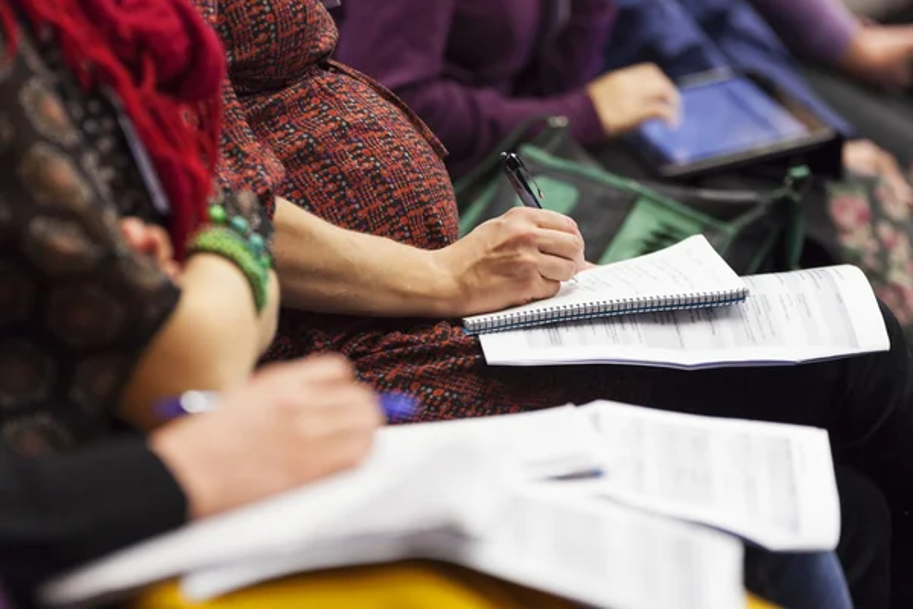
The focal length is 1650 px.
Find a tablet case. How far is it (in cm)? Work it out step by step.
Location: (760, 157)
Opposite edges: (633, 143), (842, 139)
Size in the image = √((842 − 633)² + (143 − 139)²) = 209 px
Physical size ≈ 20.3 cm
Depth = focal length × physical size ÷ size in the image = 1650 × 20.3 ÷ 209 = 160.3 cm
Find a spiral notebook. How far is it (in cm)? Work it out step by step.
Location: (630, 290)
Opposite edges: (463, 323), (731, 268)
Size in the image = √((731 − 463)² + (323 − 268)²) = 274 px
Physical size ≈ 18.6 cm
Depth = focal length × physical size ÷ size in the image = 1650 × 18.6 ÷ 274 = 112.0 cm
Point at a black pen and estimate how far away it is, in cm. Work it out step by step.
Location: (522, 183)
Opposite edges: (505, 153), (575, 282)
Size in the image = √((575 − 505)² + (282 − 153)²) = 147 px
Physical size ≈ 10.7 cm
Depth = focal length × physical size ÷ size in the image = 1650 × 10.7 ÷ 147 = 120.1 cm
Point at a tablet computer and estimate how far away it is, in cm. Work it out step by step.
Location: (729, 128)
Opposite edges: (633, 139), (833, 130)
Size in the image = √((833 − 633)² + (139 − 130)²) = 200 px
Physical size ≈ 19.8 cm
Depth = focal length × physical size ÷ size in the image = 1650 × 19.8 ÷ 200 = 163.3 cm
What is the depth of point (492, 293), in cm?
113.3
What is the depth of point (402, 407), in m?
1.086
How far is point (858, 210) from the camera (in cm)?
162.1
